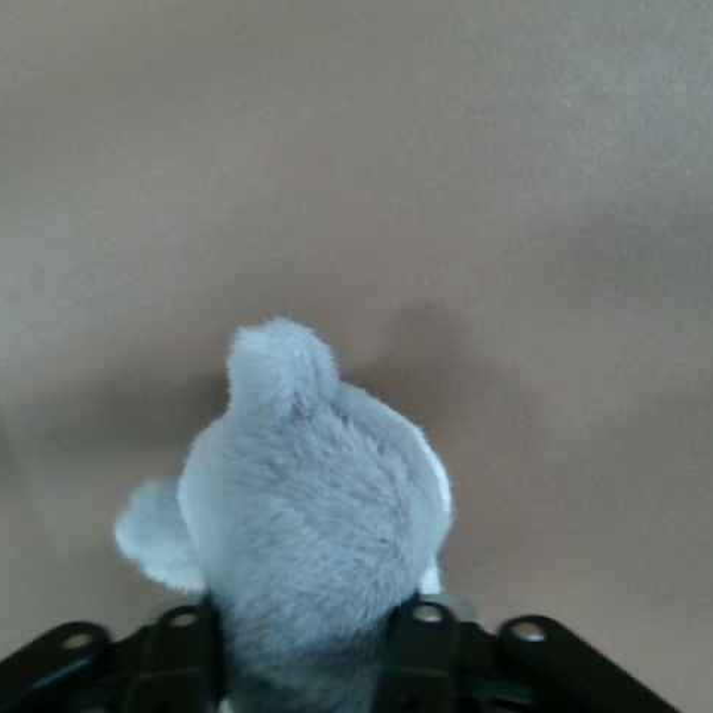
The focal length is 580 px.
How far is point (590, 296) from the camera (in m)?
0.185
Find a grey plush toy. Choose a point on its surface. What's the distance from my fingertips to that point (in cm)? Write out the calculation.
Where the fingertips would meet: at (319, 568), depth ≈ 16.4 cm
Grey plush toy: at (305, 511), depth ≈ 12.2 cm
Ahead = object depth - fingertip depth = 12.2 - 16.4 = -4.2 cm
Right of the fingertips ≈ 0.0 cm
Down from the fingertips ≈ -2.7 cm
Total distance = √(ahead² + right² + down²) = √((-4.2)² + 0.0² + (-2.7)²) = 5.0 cm
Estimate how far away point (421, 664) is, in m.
0.094
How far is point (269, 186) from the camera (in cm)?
19.3
